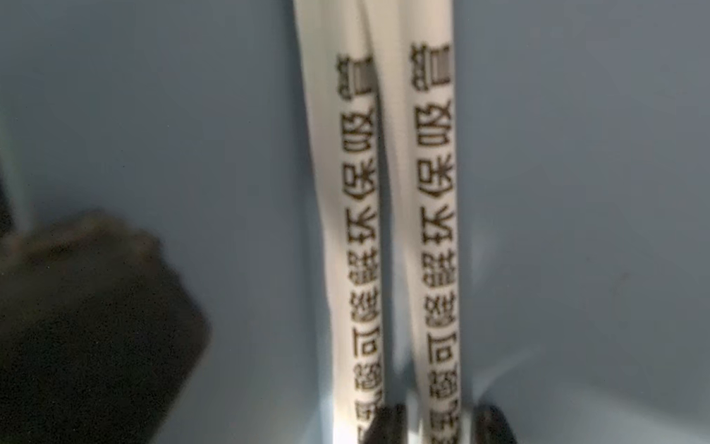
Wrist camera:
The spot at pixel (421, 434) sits 9 cm from the camera.
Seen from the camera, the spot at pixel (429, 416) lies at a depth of 8 cm.
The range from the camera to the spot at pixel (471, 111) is 6 cm.
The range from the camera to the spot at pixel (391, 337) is 8 cm.
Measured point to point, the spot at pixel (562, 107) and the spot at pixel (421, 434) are 6 cm apart.
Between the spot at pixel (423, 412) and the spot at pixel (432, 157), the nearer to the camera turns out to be the spot at pixel (432, 157).
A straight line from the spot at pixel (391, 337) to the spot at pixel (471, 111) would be 4 cm long.
